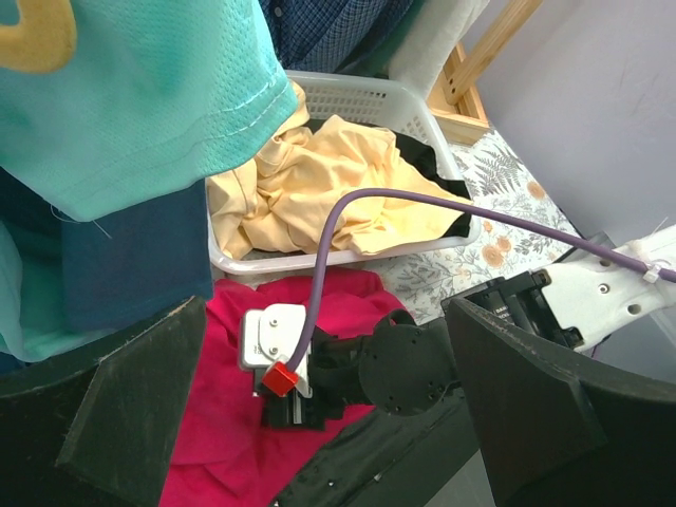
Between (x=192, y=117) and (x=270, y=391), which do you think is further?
(x=270, y=391)

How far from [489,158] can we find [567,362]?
29.79 inches

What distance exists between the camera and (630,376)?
0.259 feet

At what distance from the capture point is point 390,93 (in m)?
0.59

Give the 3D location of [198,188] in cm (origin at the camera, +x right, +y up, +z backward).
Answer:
(-7.2, 3.7, -22.5)

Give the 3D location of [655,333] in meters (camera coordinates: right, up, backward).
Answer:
(0.580, -0.135, -0.728)

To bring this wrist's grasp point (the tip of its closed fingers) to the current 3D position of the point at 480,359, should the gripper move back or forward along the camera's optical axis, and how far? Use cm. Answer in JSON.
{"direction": "back", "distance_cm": 3.1}

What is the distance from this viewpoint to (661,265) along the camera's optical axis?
0.27m

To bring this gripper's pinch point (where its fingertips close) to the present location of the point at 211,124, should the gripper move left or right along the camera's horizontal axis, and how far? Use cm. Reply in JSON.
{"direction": "left", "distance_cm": 3.1}

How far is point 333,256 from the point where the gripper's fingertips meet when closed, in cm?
27.7

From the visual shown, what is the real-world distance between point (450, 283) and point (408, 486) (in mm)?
276

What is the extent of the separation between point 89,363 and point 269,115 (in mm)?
80

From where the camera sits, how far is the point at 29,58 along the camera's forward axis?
107 mm

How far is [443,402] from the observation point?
51.7 cm

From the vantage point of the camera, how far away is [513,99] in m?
0.82

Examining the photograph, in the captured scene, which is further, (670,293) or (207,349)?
(207,349)

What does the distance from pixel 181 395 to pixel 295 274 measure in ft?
1.22

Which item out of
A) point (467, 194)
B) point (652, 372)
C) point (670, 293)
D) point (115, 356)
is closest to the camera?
point (115, 356)

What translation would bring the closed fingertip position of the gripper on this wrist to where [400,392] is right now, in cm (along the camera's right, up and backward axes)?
(4.5, -6.5, -10.6)

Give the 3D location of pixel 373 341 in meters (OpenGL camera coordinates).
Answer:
(0.028, -0.054, -0.265)

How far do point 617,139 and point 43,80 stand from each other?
0.84 meters

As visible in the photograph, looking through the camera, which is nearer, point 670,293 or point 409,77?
point 670,293

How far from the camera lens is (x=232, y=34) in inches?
4.06

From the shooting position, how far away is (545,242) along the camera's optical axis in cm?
72.3

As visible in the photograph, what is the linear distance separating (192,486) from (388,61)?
58.3 centimetres

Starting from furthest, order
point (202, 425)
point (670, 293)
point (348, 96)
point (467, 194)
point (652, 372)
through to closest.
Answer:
point (652, 372)
point (348, 96)
point (467, 194)
point (202, 425)
point (670, 293)

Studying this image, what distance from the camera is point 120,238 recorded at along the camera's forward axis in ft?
0.76
